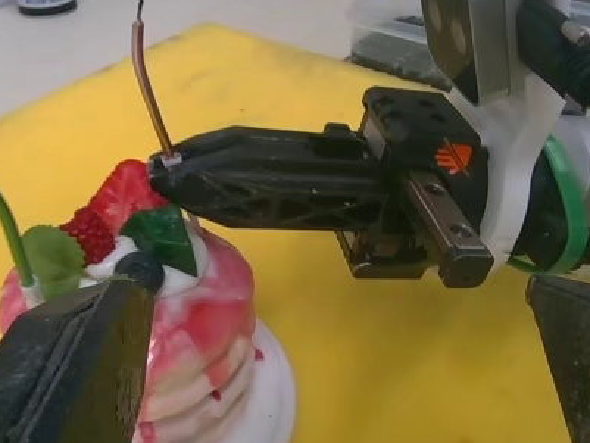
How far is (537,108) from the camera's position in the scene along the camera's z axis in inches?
6.47

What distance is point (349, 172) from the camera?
0.185m

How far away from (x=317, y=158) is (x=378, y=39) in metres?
0.306

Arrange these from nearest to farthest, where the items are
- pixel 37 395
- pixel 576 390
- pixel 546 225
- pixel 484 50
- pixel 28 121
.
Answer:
pixel 37 395, pixel 576 390, pixel 484 50, pixel 546 225, pixel 28 121

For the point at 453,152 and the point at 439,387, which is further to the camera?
the point at 439,387

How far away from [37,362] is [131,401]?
0.080 ft

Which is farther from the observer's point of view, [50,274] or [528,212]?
[528,212]

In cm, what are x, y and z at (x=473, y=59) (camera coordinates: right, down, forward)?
(4.6, -4.2, 15.3)

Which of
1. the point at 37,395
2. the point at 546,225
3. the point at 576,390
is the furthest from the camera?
the point at 546,225

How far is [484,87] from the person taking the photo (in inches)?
6.19

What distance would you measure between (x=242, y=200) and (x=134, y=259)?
3.7 cm

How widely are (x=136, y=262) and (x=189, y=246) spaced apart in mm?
17

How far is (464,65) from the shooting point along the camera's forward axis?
161 millimetres

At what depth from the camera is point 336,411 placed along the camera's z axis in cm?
22.9

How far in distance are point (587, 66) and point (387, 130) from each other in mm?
63

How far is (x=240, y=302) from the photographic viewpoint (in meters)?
0.195

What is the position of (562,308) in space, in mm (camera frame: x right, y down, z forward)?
(42, 14, 90)

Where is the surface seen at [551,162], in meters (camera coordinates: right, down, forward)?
(0.085, -0.019, 0.194)

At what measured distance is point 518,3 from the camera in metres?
0.144

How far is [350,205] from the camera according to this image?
0.610ft

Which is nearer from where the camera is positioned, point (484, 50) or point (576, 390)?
point (576, 390)

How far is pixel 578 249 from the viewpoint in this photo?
0.623 feet

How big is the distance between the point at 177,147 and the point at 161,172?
1.2 cm
